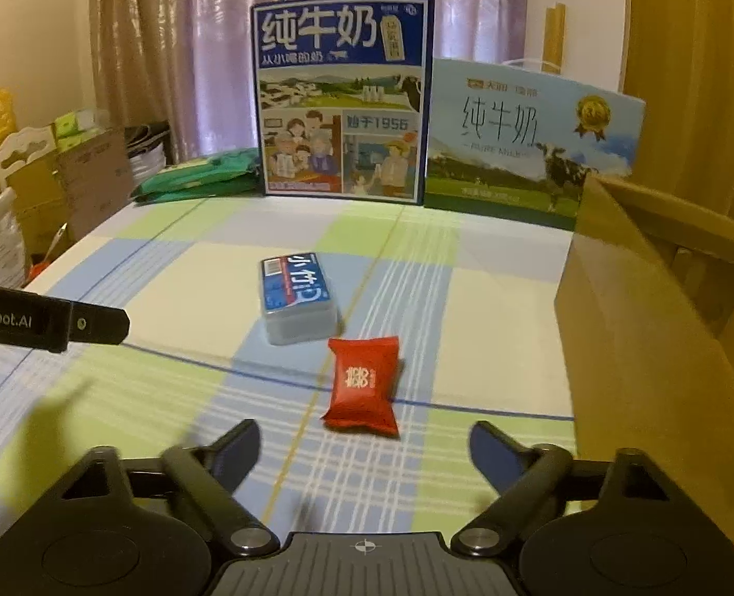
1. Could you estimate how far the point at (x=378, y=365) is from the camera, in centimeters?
Looks like 24.2cm.
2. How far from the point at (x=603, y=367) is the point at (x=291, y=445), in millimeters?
That's roughly 188mm.
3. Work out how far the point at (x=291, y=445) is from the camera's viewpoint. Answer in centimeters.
21.4cm, roughly.
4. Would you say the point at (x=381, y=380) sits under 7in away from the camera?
no
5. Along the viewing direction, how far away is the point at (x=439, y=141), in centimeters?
44.5cm, roughly.
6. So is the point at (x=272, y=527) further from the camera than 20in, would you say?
no
